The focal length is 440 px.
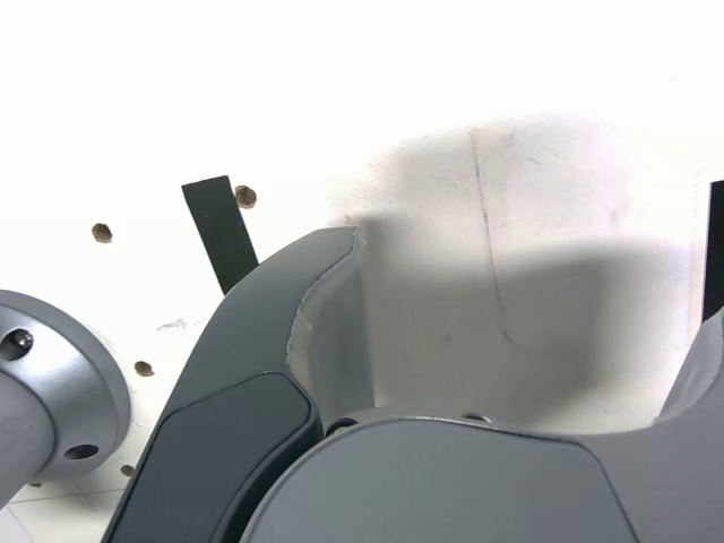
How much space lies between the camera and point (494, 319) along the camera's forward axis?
0.183 m

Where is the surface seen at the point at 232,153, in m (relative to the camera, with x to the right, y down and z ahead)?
(-0.047, -0.044, 0.164)

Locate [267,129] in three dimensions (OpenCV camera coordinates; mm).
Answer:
(-33, -52, 160)

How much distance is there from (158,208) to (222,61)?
62mm

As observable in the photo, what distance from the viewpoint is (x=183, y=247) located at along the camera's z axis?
0.180 metres

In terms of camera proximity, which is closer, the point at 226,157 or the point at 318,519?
the point at 318,519

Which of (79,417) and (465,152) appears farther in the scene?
(79,417)

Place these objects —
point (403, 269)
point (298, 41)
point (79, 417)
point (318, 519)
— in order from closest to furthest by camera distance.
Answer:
point (318, 519)
point (298, 41)
point (403, 269)
point (79, 417)

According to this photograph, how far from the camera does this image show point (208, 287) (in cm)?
18.7

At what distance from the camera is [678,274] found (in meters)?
0.170

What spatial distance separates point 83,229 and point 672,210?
230mm

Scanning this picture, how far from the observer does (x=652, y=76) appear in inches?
5.68

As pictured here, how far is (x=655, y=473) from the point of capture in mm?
52

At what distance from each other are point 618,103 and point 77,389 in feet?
0.800

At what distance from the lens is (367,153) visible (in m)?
0.161

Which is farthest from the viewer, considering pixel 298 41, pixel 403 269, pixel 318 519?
pixel 403 269

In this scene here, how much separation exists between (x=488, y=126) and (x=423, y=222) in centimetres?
4.1

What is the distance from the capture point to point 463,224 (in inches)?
6.62

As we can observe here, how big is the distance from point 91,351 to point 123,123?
102 mm

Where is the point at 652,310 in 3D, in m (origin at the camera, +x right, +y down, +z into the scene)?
(0.118, 0.015, 0.176)

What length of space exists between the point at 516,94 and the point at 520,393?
0.125 m

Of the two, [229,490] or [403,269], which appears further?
[403,269]

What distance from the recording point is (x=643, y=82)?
14.5 cm
